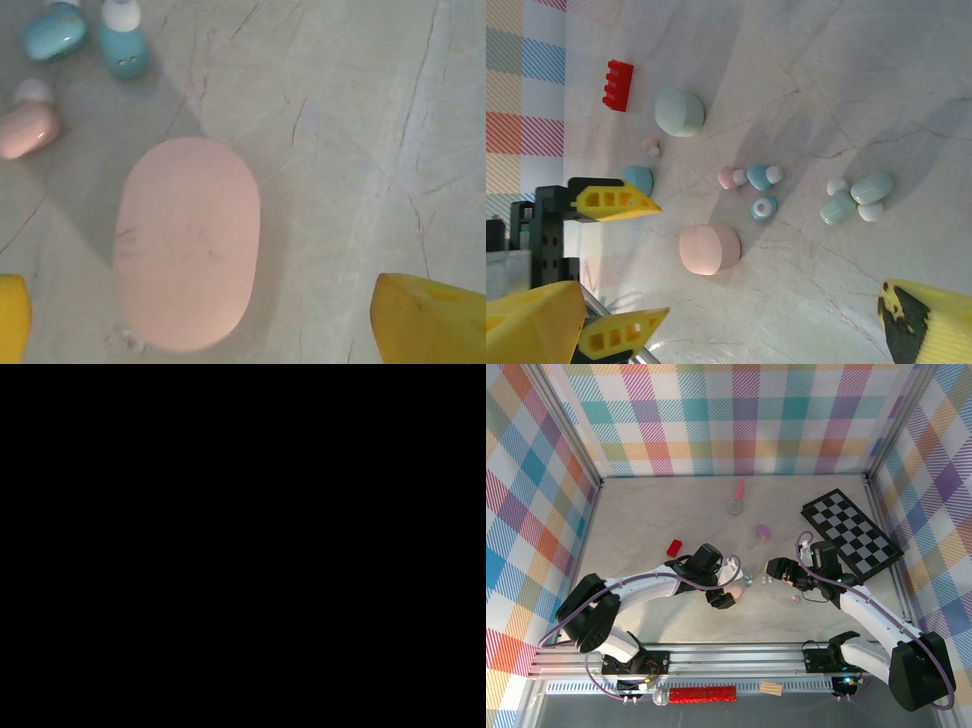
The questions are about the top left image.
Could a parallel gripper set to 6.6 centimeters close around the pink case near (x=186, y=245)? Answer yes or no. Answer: Yes.
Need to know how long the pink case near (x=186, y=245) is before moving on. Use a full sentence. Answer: The overall length of the pink case near (x=186, y=245) works out to 5.9 centimeters.
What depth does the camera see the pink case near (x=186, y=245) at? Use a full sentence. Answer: The scene depth at the pink case near (x=186, y=245) is 11.8 centimeters.
